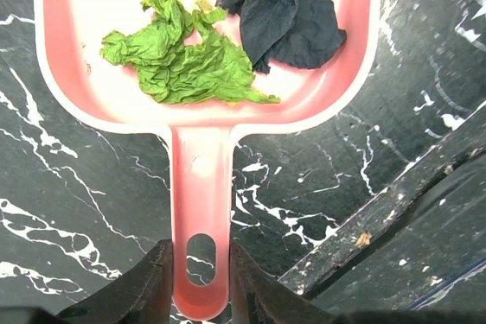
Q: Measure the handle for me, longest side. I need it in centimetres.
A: 8
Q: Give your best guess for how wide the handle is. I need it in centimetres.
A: 2
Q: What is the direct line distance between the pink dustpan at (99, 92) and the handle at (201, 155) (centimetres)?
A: 7
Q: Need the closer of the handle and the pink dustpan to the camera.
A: handle
